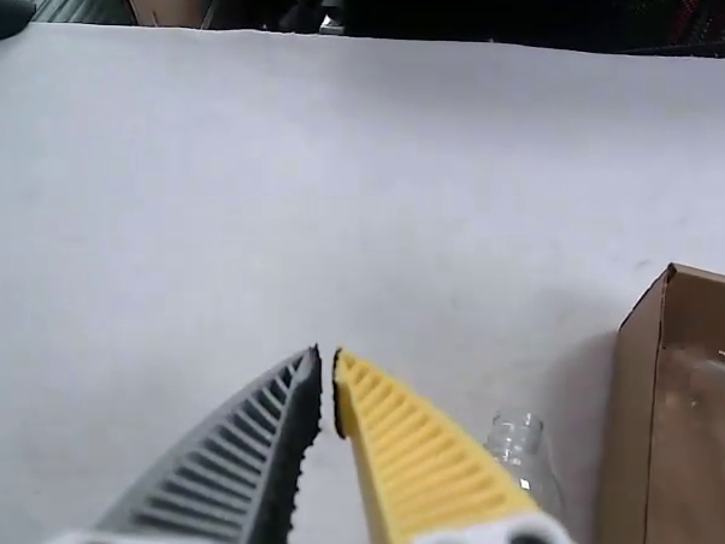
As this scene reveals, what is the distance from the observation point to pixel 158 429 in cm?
22.2

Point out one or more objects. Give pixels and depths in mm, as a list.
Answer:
- worktop (332,165): 314 mm

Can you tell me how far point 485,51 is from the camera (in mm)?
383

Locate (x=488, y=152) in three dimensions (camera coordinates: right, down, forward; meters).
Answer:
(0.074, -0.071, 0.323)

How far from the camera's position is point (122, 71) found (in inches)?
14.27

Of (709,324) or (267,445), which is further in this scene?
(709,324)

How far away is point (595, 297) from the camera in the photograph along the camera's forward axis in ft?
0.87

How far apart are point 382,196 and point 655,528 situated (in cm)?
19.4

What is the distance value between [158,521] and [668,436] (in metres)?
0.21

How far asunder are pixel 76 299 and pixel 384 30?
368 millimetres

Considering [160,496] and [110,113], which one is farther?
[110,113]

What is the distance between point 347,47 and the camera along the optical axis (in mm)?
382

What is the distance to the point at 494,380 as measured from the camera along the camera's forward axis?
0.779 feet

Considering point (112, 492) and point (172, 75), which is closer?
point (112, 492)

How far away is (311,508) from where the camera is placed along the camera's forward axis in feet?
0.68

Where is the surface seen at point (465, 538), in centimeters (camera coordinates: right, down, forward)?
(1.5, 3.9, 8.0)

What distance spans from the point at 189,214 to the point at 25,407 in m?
0.12

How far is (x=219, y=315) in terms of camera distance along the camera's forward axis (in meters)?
0.25
